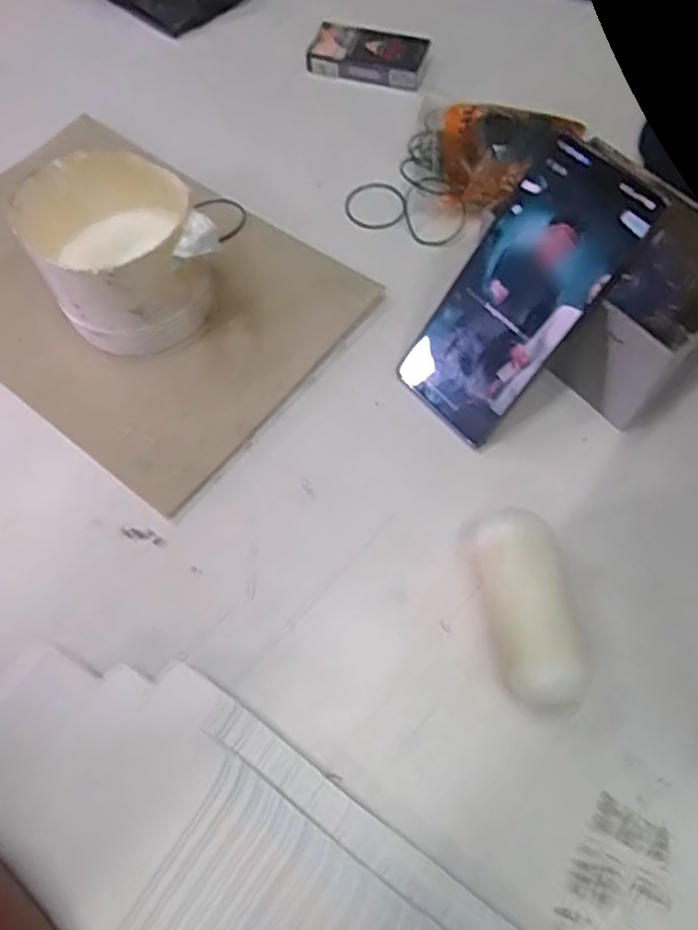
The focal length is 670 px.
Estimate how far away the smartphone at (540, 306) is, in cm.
37.7
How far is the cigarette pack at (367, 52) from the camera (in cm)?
56.7
